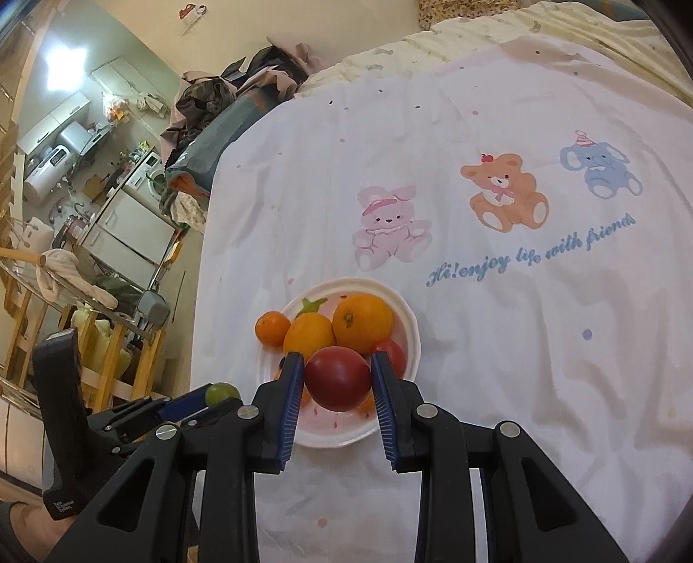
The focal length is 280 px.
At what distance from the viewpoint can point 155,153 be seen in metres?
2.200

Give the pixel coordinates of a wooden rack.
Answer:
(28, 314)

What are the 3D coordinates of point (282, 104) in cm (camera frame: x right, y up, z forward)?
(-18.9, 53.8, 70.6)

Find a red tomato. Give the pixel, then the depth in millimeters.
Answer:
(337, 378), 108 millimeters

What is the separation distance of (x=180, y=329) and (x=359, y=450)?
1611 mm

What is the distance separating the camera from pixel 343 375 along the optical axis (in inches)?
4.28

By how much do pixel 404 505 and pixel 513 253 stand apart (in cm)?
26.6

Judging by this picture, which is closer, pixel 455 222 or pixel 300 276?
pixel 455 222

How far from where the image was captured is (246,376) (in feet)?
1.082

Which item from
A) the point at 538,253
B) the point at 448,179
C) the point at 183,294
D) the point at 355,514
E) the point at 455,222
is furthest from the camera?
the point at 183,294

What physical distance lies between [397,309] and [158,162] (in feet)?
10.018

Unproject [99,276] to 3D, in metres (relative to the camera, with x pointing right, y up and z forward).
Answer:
(-2.051, 0.057, 1.639)

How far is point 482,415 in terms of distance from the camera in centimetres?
19.7

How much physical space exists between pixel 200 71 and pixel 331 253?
3.473 feet

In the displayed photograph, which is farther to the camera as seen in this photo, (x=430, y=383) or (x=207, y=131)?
(x=207, y=131)

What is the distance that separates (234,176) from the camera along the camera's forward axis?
520mm

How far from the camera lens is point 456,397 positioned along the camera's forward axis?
0.217m

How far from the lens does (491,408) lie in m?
0.197

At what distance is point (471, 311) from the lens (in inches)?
9.88
